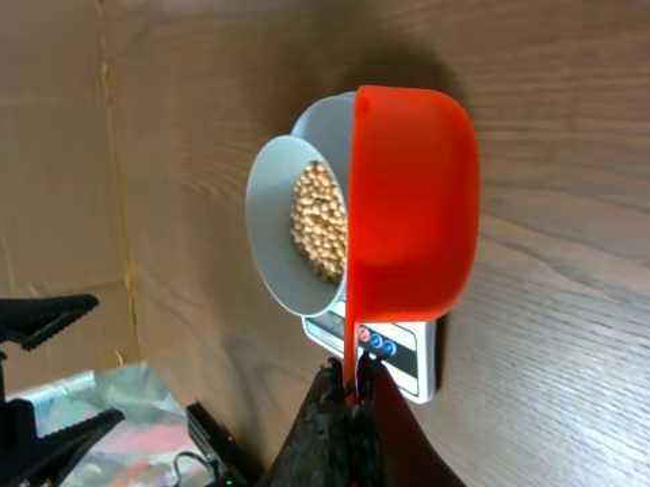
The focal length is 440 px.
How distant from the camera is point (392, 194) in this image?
96 mm

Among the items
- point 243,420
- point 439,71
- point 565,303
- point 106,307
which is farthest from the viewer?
point 106,307

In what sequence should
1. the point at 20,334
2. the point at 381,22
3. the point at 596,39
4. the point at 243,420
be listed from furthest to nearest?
the point at 243,420 > the point at 20,334 > the point at 381,22 > the point at 596,39

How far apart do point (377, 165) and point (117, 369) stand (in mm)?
1121

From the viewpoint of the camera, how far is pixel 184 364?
0.79m

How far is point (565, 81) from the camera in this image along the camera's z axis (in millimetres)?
218

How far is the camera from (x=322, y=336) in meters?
0.40

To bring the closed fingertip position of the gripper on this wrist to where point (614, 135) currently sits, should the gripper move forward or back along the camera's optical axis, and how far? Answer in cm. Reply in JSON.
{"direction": "forward", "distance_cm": 11.0}

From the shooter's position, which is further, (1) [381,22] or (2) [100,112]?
(2) [100,112]

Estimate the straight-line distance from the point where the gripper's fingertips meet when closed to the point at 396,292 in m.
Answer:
0.03

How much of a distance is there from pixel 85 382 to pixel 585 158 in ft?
3.61

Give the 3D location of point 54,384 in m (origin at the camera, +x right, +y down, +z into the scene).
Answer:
(-0.587, 0.308, 0.970)

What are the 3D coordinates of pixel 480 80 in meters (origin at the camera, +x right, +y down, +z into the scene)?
(0.092, -0.097, 0.255)

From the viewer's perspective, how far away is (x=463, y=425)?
0.31 m

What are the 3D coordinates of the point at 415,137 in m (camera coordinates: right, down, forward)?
(0.021, -0.024, 0.099)

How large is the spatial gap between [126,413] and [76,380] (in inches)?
6.03

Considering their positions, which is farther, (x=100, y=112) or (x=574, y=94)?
(x=100, y=112)

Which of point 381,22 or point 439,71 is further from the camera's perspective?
point 381,22

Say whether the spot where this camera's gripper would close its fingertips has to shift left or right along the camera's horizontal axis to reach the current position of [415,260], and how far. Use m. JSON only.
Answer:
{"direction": "right", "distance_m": 0.017}

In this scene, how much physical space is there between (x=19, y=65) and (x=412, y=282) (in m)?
0.98

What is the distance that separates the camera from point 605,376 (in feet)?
0.74

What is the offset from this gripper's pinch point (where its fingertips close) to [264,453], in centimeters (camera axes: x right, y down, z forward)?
(-8.2, 24.5, 49.1)

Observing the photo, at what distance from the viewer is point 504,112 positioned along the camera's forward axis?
24.6 centimetres

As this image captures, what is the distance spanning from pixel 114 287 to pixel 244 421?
0.54 meters

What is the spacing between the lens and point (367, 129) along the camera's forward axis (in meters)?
0.10

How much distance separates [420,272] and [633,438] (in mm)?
207

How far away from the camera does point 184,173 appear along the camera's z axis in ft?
2.12
